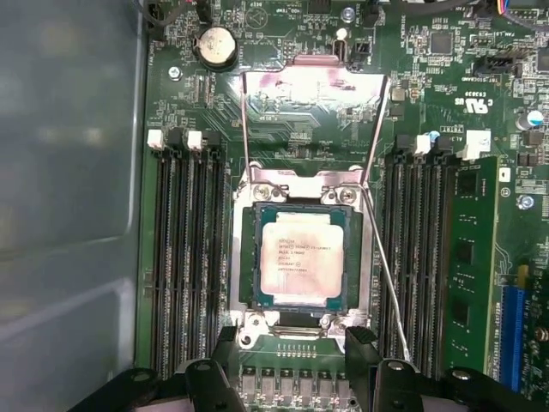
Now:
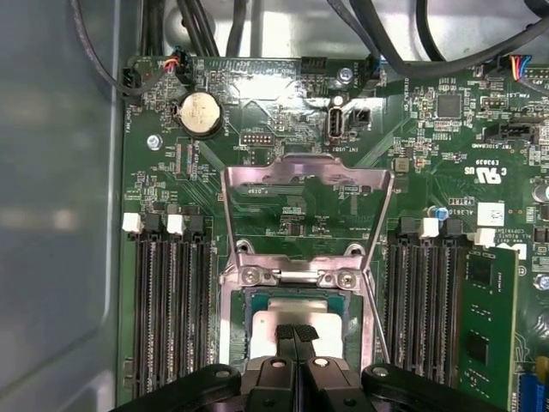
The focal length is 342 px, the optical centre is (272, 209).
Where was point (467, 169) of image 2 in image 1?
[457, 100]
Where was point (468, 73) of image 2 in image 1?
[459, 13]
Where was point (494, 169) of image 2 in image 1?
[481, 100]
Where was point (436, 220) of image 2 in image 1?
[428, 138]
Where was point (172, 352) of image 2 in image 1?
[188, 264]
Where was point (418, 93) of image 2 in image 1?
[413, 31]
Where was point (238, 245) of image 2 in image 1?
[250, 165]
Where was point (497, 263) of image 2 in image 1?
[482, 172]
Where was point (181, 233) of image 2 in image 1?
[200, 148]
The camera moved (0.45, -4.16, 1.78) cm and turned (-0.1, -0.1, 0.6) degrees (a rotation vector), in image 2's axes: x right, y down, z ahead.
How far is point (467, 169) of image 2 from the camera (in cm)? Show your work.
In image 1: (457, 100)
Lens distortion: small
With the camera's turn undone = (457, 100) rotated by (0.1, 0.1, -0.6) degrees = (457, 97)
Parallax in y = 97 - 169 = -72 px
Pixels from centre = 97 - 209 = -112 px
Depth = (focal length * move down - pixels from centre * move ahead) / parallax = (342 * (-4.16) - (-112) * 1.78) / (-72) = (-1422.72 - (-199.36)) / (-72) = -1223.36 / (-72) = 17.0 cm
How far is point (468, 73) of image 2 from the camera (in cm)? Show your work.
In image 1: (459, 13)
Lens distortion: small
With the camera's turn undone = (459, 13) rotated by (0.1, 0.1, -0.6) degrees = (458, 10)
Parallax in y = 10 - 73 = -63 px
Pixels from centre = 10 - 209 = -199 px
Depth = (focal length * move down - pixels from centre * move ahead) / parallax = (342 * (-4.16) - (-199) * 1.78) / (-63) = (-1422.72 - (-354.22)) / (-63) = -1068.5 / (-63) = 17.0 cm
